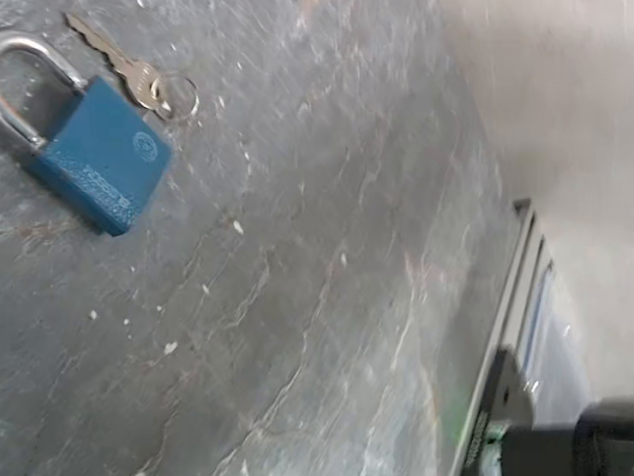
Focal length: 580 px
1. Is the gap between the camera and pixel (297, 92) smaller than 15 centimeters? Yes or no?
no
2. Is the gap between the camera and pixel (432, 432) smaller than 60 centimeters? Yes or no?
yes
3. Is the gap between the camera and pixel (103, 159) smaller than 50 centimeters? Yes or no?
yes
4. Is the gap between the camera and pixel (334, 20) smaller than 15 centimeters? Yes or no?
no
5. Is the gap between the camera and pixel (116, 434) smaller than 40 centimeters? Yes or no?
yes
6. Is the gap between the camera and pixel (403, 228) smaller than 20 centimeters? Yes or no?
no
